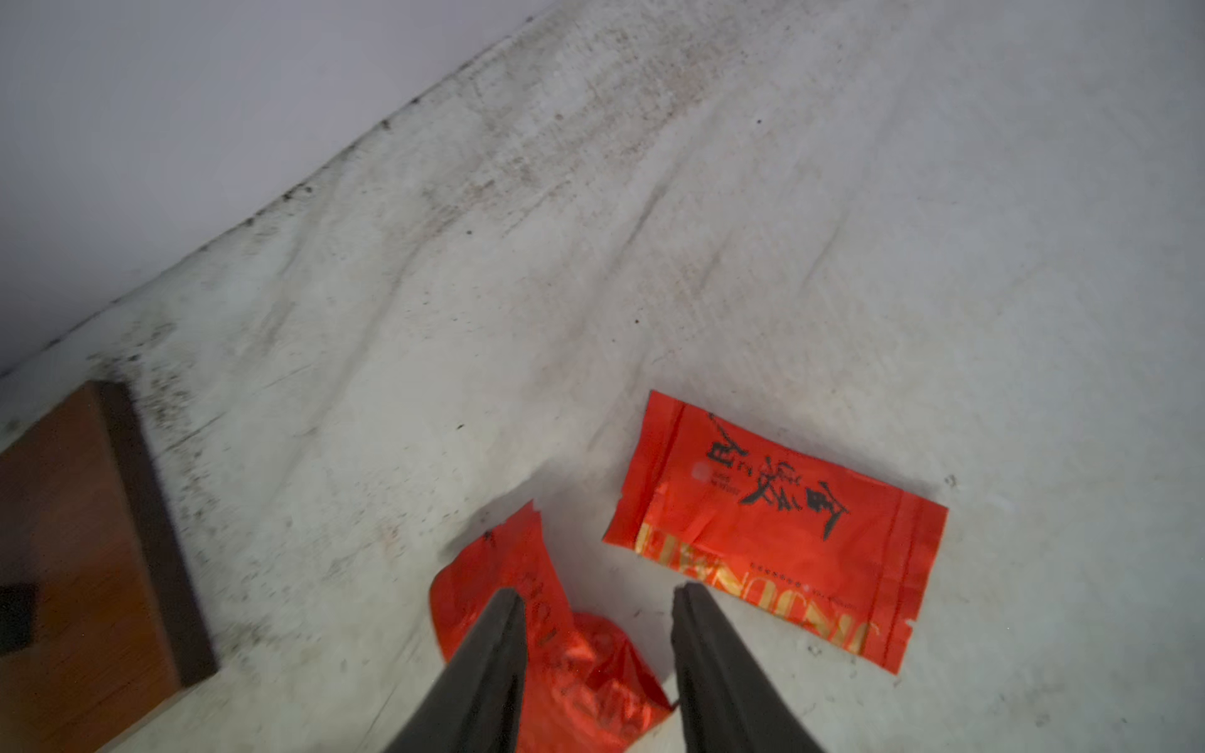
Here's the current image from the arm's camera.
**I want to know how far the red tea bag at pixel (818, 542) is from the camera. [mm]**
approximately 145 mm

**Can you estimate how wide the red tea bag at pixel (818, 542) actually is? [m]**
approximately 0.051 m

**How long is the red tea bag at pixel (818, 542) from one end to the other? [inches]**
approximately 4.1 in

